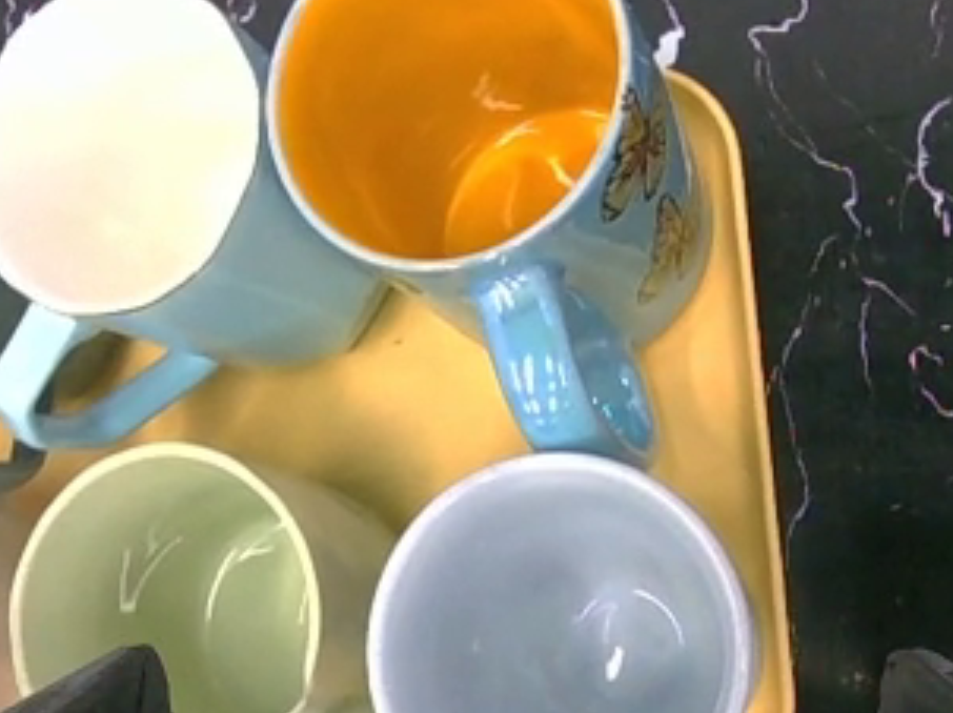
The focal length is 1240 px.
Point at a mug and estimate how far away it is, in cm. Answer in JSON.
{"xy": [474, 134], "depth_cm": 36.1}
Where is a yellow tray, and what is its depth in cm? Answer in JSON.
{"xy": [399, 418], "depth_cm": 38.5}
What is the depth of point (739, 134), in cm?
36.7
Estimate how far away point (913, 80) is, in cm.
35.5
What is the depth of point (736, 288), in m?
0.358
